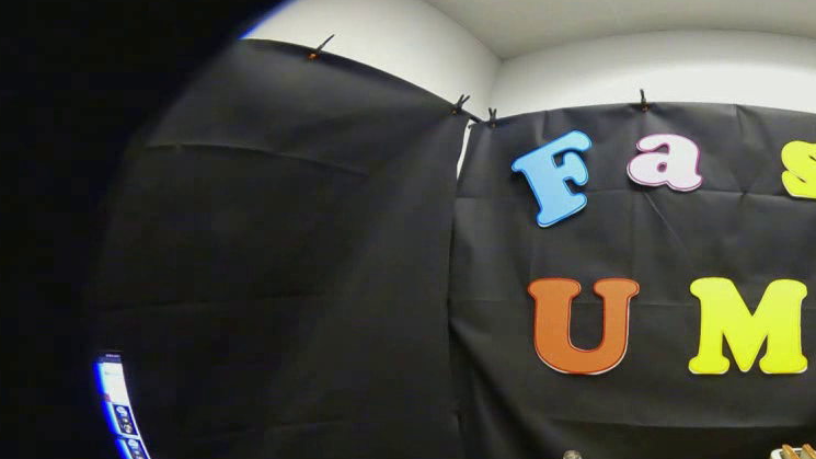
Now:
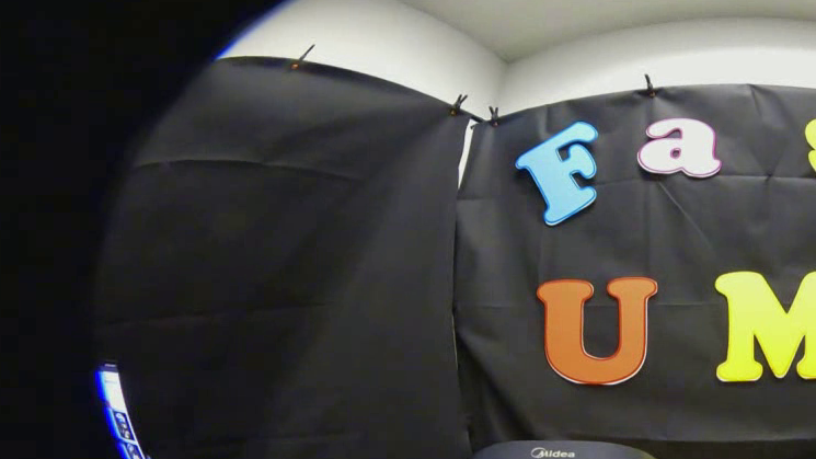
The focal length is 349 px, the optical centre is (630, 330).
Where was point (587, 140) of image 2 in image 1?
[581, 149]
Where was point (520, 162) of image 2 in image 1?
[517, 165]
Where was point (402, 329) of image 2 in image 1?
[400, 319]
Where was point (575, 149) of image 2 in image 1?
[569, 157]
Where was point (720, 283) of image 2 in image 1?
[694, 287]
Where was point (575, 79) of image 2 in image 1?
[570, 84]
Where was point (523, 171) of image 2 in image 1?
[518, 174]
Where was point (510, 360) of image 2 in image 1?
[501, 351]
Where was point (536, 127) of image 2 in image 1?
[532, 132]
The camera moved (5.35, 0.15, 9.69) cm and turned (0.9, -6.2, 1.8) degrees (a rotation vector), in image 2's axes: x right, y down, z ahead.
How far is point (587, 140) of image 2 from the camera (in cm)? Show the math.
Same point in image 1: (581, 149)
Lens distortion: too large to triangulate
Depth ≈ 85.5 cm
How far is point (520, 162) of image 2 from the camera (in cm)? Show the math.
Same point in image 1: (517, 165)
Lens distortion: too large to triangulate
Depth ≈ 89.0 cm
